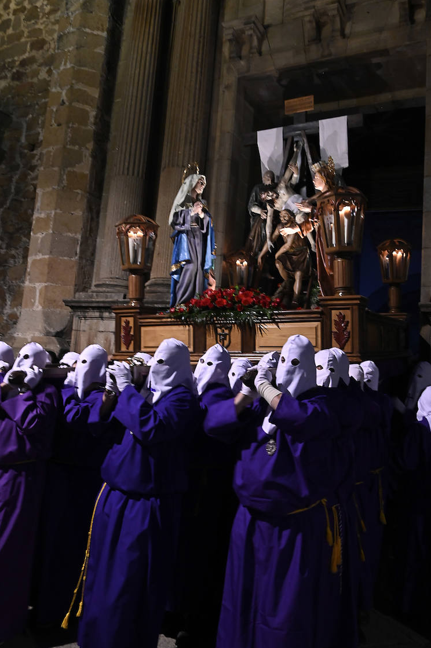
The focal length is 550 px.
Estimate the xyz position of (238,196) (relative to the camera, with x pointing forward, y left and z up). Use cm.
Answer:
(961, -40, 224)

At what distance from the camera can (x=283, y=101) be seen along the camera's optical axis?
10.1 m

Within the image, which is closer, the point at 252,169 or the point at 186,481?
the point at 186,481

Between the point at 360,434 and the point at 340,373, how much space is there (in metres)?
0.52

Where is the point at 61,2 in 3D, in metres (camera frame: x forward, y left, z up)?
(10.85, 3.07, 6.40)

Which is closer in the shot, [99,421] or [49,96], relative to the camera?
[99,421]

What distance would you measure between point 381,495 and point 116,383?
7.01 feet

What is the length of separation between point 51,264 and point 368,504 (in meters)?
7.33

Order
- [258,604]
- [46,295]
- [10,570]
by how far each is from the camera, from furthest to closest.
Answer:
[46,295] → [10,570] → [258,604]

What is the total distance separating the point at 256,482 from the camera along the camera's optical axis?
2.67 meters

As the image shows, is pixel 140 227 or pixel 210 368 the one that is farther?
pixel 140 227

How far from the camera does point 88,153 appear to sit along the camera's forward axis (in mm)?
9925

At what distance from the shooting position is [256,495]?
2675mm

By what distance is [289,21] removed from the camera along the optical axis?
9.15 meters

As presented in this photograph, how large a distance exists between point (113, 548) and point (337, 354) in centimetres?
171

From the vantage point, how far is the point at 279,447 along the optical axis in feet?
8.72

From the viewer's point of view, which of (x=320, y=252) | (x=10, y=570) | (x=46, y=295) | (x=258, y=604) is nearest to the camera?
(x=258, y=604)

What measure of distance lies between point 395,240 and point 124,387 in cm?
563

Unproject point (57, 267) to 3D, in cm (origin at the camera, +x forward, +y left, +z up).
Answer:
(963, 276, 98)

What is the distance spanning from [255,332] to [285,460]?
347 centimetres

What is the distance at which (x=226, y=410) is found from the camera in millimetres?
2738

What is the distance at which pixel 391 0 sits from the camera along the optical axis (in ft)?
27.3

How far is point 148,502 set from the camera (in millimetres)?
2851
